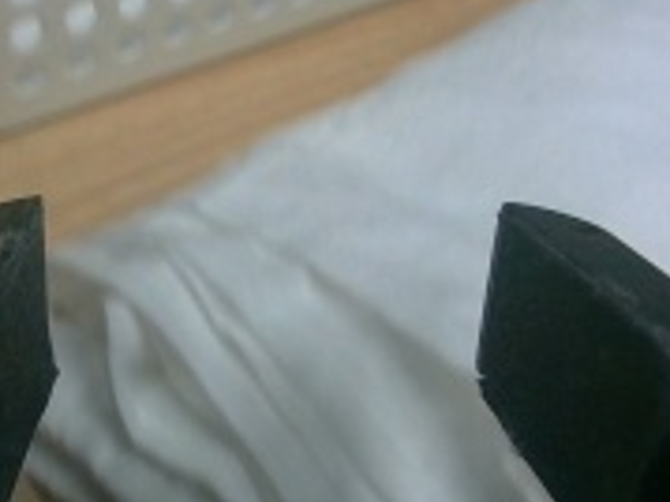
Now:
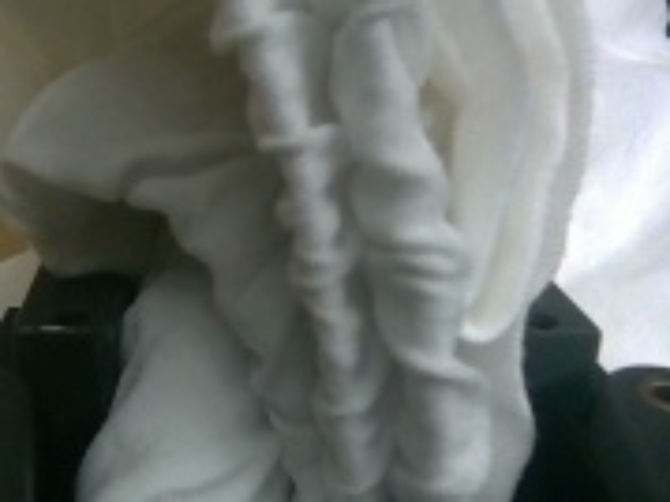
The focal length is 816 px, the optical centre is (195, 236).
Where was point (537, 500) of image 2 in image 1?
moved
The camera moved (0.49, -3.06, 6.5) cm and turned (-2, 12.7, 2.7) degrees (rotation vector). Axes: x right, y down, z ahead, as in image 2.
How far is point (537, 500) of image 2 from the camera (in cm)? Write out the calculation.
In image 1: it moved, so can't triangulate
Depth by eye ≈ 7.7 cm
